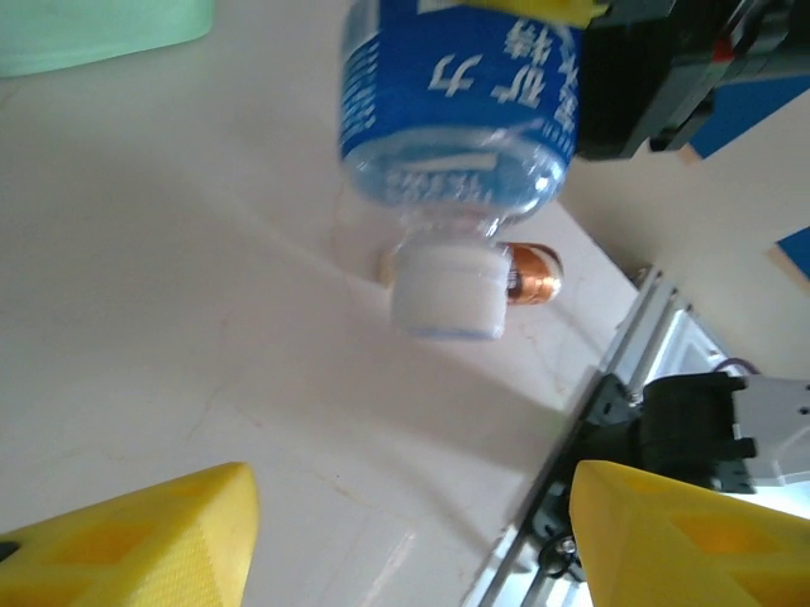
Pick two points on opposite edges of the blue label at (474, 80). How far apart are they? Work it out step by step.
Actual size ≈ 6.0 cm
Endpoints: (343, 76), (577, 84)
Size in the image = √((577 - 343)² + (84 - 76)²) = 234 px
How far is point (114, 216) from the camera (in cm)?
34.7
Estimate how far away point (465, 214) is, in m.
0.131
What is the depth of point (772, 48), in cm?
11.9
